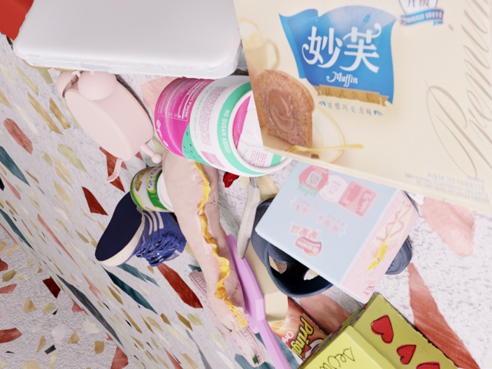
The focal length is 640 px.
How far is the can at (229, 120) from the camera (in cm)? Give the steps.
Opposite edges: (157, 99), (289, 161)
Physical size across the view ≈ 13.9 cm
Apparent size = √((289 − 157)² + (161 − 99)²) = 146 px
Distance from the camera = focal length × physical size / apparent size = 640 × 13.9 / 146 = 60.9 cm
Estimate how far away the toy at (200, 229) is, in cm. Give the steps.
Opposite edges: (187, 158), (221, 323)
Physical size across the view ≈ 20.6 cm
Apparent size = √((221 − 187)² + (323 − 158)²) = 168 px
Distance from the camera = focal length × physical size / apparent size = 640 × 20.6 / 168 = 78.5 cm
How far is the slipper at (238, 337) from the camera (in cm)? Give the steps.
Opposite edges: (188, 275), (262, 363)
Physical size across the view ≈ 18.7 cm
Apparent size = √((262 − 188)² + (363 − 275)²) = 115 px
Distance from the camera = focal length × physical size / apparent size = 640 × 18.7 / 115 = 104.1 cm
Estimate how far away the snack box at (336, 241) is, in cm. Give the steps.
Opposite edges: (283, 182), (396, 255)
Physical size across the view ≈ 11.7 cm
Apparent size = √((396 − 283)² + (255 − 182)²) = 135 px
Distance from the camera = focal length × physical size / apparent size = 640 × 11.7 / 135 = 55.5 cm
